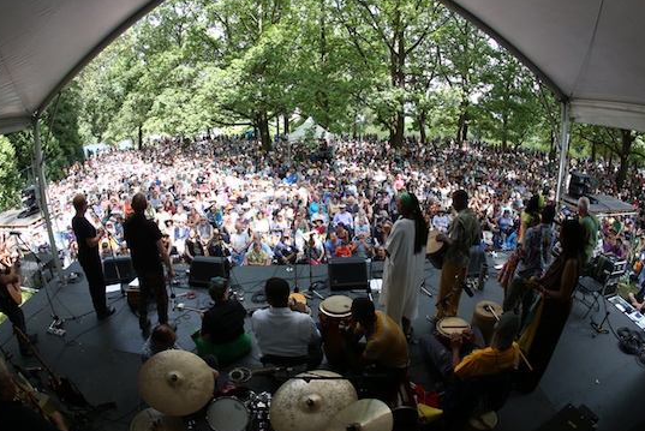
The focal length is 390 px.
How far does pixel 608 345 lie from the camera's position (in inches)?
182

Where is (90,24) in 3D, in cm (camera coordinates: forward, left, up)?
(449, 275, 226)

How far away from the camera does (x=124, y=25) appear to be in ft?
16.4

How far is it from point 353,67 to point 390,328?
16.0 m

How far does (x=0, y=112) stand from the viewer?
4619mm

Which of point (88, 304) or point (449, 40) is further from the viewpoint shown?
point (449, 40)

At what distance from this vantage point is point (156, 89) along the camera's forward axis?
58.1ft

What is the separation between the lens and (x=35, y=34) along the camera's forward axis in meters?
3.87

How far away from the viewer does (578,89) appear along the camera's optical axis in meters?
5.17

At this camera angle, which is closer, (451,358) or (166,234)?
(451,358)

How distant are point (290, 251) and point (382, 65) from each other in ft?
44.6

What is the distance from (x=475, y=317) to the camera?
434cm

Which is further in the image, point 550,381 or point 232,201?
point 232,201

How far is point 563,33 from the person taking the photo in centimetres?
430

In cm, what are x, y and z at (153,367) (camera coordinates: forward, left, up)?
(286, 125, -112)

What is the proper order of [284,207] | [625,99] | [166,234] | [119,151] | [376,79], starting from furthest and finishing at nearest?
[119,151], [376,79], [284,207], [166,234], [625,99]

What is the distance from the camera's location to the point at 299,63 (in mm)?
16303

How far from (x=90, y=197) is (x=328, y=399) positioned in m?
12.4

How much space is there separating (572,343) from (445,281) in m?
1.63

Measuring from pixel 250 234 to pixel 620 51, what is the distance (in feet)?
19.7

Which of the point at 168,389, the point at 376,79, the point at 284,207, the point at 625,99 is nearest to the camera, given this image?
the point at 168,389

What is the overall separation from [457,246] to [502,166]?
1560cm

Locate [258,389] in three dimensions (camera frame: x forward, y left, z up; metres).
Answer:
(3.76, 0.61, -1.66)
